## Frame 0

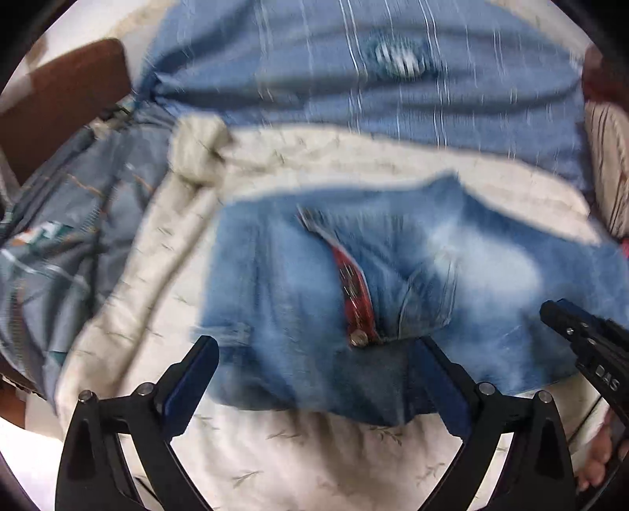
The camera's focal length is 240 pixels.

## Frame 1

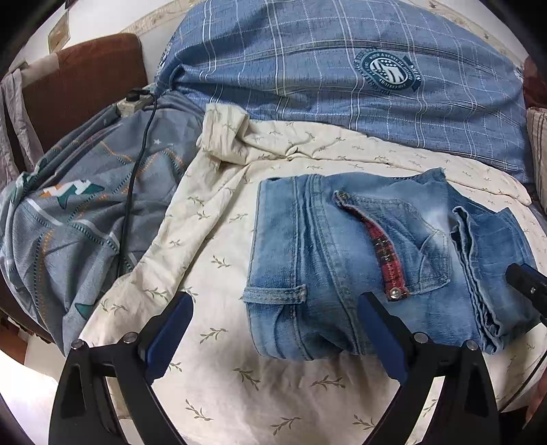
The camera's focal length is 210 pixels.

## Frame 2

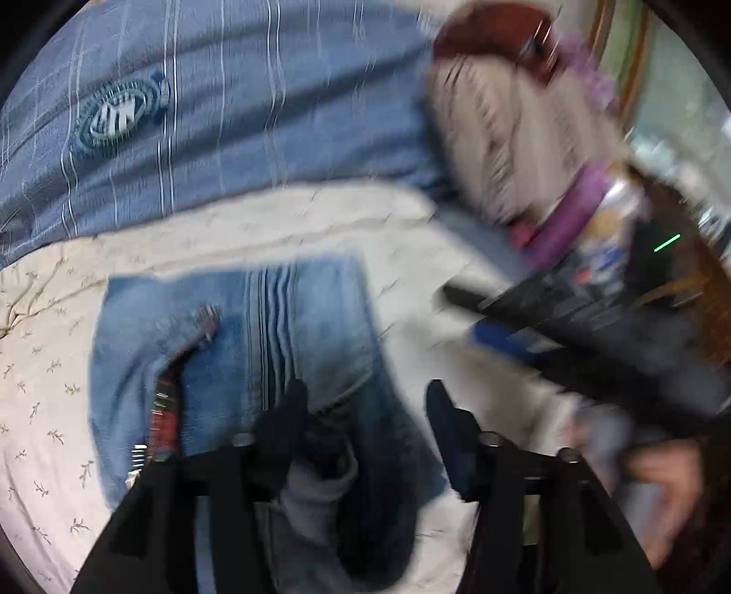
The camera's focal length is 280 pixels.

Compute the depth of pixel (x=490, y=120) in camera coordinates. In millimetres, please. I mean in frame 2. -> 323
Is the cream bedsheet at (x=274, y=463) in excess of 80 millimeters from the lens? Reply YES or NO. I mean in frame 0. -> YES
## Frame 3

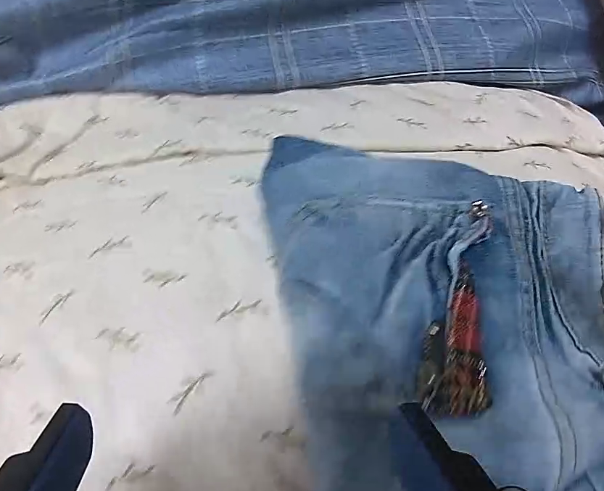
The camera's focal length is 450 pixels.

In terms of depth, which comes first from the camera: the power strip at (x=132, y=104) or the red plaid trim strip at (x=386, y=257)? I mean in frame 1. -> red plaid trim strip
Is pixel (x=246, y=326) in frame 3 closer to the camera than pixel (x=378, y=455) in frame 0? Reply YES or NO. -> NO
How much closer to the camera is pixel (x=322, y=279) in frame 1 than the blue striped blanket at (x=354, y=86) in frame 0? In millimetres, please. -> 163
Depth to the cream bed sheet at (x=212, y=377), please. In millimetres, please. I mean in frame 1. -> 143
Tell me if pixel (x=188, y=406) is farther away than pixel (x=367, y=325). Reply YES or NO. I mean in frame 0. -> NO
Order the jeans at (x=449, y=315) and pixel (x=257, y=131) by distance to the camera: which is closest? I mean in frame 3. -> jeans at (x=449, y=315)
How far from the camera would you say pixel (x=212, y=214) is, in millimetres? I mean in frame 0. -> 289
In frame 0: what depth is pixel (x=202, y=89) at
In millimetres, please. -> 306
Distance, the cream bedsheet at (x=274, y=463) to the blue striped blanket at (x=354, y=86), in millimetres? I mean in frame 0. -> 493
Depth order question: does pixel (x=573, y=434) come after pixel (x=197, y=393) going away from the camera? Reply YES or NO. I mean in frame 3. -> NO
